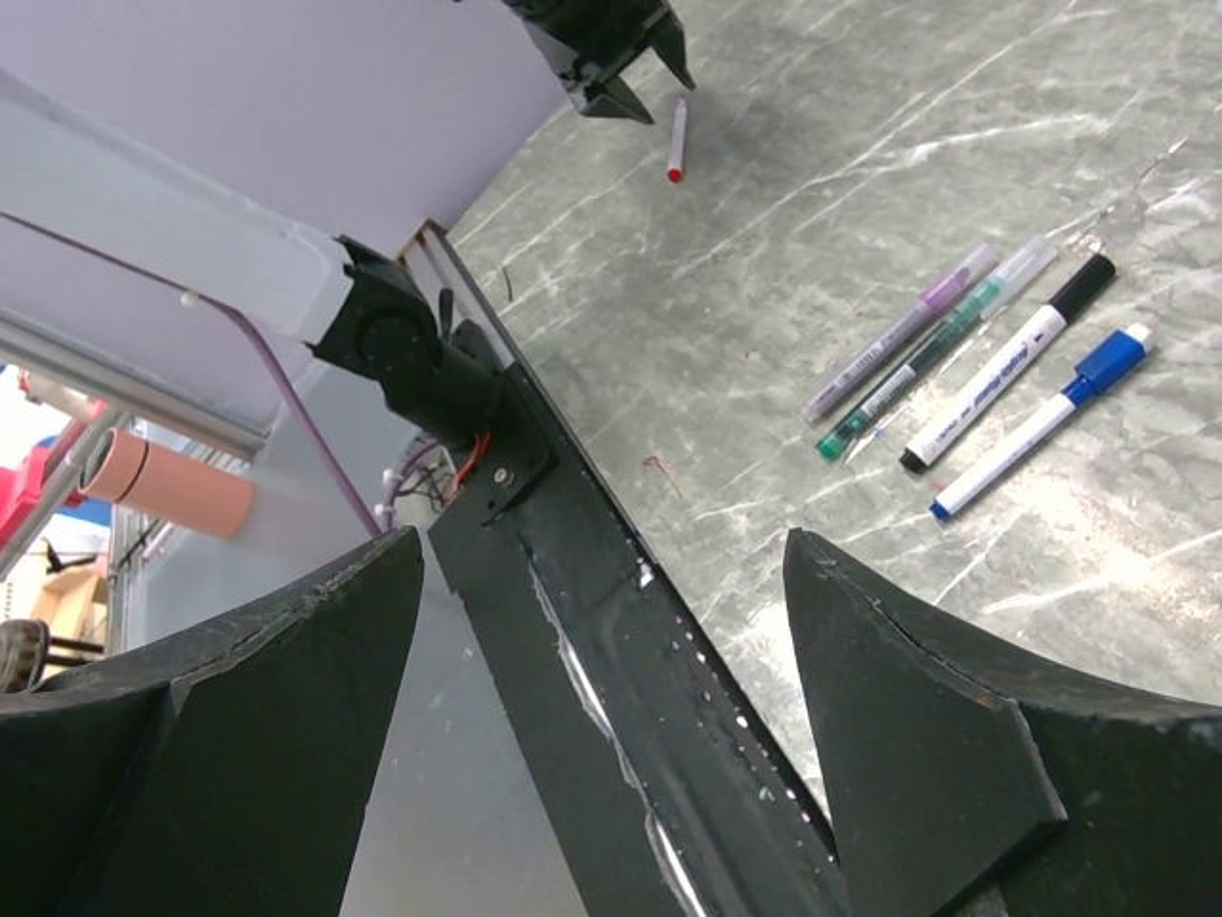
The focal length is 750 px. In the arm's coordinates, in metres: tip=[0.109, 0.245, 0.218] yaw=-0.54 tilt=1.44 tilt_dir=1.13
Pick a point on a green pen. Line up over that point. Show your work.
Green pen: at (1024, 266)
Going straight down, the gripper lands at: (944, 721)
Offset right in the image ~ 0.078 m
Offset up in the image ~ 0.193 m
Image right, in the arm's axes = (cos(yaw), sin(yaw)) = (cos(-0.54), sin(-0.54)) = (0.858, -0.514)
Image up, in the arm's axes = (-sin(yaw), cos(yaw)) = (0.514, 0.858)
Move = offset right * image right + offset up * image up = 0.078 * (0.858, -0.514) + 0.193 * (0.514, 0.858) = (0.166, 0.126) m
Target = tip + move = (0.109, 0.245) + (0.166, 0.126) = (0.275, 0.371) m
Distance to move = sqrt(0.166**2 + 0.126**2) = 0.208 m
Lined up before the move (within 0.02 m)? 0.208 >= 0.02, so no
